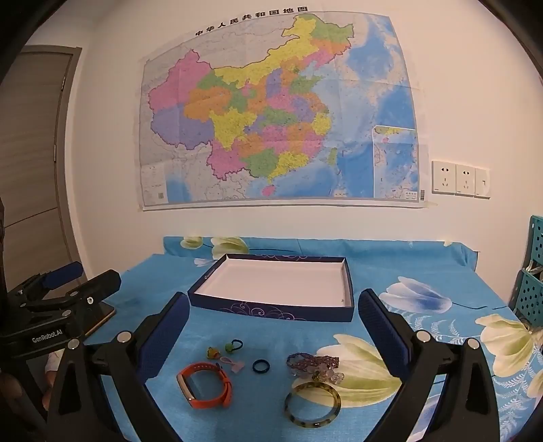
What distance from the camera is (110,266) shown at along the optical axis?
0.868 metres

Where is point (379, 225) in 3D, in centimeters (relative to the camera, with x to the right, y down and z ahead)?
(28.2, -2.5, 49.9)

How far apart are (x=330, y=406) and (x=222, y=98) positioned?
2.275ft

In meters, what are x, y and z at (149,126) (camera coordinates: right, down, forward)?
(-0.440, -0.386, 0.573)

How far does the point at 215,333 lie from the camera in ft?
0.964

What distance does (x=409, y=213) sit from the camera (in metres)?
0.467

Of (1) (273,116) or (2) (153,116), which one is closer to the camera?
(1) (273,116)

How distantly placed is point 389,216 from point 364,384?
16.74 inches

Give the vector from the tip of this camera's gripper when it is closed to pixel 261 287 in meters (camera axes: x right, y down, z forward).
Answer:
(-0.023, 0.071, 0.287)

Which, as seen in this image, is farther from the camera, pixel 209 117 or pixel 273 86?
pixel 209 117

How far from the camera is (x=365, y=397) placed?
16.4cm

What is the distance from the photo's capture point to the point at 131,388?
0.038 meters

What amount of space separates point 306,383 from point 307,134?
50.9 centimetres

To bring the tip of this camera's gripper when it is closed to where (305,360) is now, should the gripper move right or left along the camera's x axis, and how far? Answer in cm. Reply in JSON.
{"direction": "right", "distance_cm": 4.1}

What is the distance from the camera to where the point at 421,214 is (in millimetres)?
457

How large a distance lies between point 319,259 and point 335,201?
0.155 m

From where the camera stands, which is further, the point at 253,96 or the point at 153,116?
the point at 153,116

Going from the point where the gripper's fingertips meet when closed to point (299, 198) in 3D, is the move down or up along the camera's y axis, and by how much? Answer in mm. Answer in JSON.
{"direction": "up", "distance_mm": 133}

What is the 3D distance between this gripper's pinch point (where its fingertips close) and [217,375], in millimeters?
181

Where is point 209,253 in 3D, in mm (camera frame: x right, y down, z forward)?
(-192, 55, 612)

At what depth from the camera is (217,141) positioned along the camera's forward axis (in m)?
0.536

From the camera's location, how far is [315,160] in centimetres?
49.0

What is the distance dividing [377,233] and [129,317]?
611 millimetres

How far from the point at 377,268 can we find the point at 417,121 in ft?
1.315

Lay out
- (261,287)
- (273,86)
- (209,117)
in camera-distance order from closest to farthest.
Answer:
1. (261,287)
2. (273,86)
3. (209,117)

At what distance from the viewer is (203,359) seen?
0.792 feet

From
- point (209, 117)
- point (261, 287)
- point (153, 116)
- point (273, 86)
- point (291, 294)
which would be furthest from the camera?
point (153, 116)
